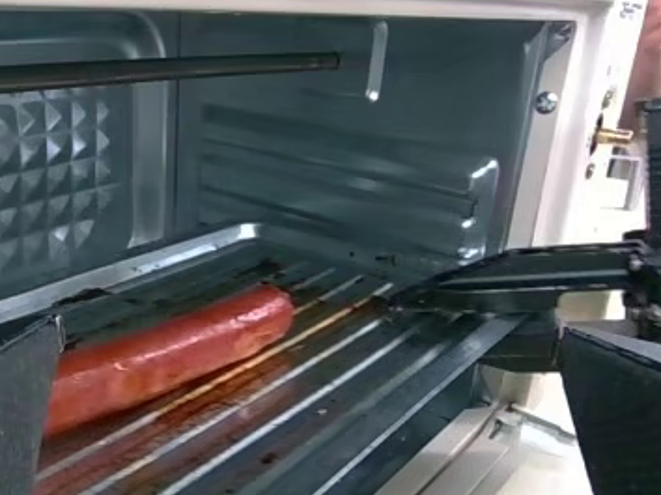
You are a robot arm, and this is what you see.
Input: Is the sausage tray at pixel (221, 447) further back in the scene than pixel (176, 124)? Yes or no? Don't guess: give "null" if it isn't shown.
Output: No.
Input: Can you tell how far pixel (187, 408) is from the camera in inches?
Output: Along the camera's viewing axis, pixel (187, 408) is 9.1 inches out.
